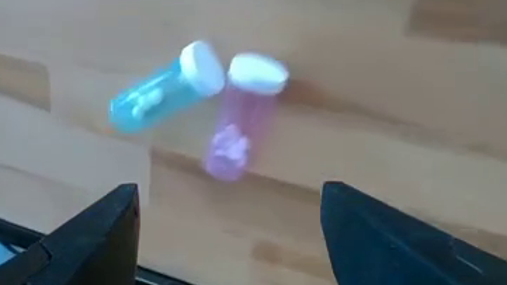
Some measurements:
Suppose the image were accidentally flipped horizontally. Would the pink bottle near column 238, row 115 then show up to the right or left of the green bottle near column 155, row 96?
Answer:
Left
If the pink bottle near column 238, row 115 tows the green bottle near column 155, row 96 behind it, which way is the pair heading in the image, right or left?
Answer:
Right
